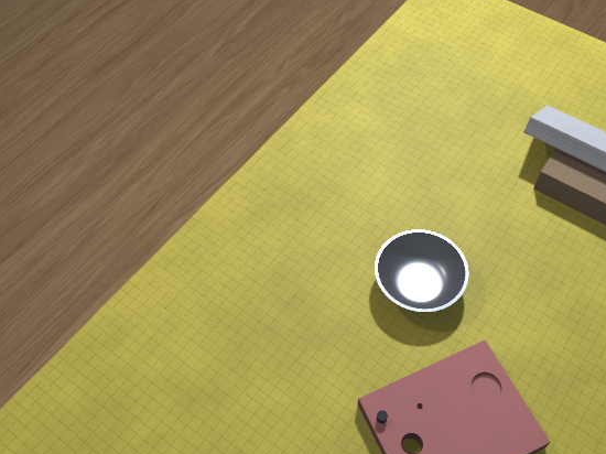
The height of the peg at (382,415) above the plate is 8 millimeters.
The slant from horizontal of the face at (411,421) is 0 degrees.
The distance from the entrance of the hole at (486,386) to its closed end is 3 millimeters.
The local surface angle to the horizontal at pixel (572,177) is 0 degrees.
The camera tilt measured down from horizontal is 57 degrees.
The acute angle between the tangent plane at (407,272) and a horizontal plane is 0 degrees.
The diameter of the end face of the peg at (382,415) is 9 millimeters.
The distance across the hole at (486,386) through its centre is 26 millimeters.
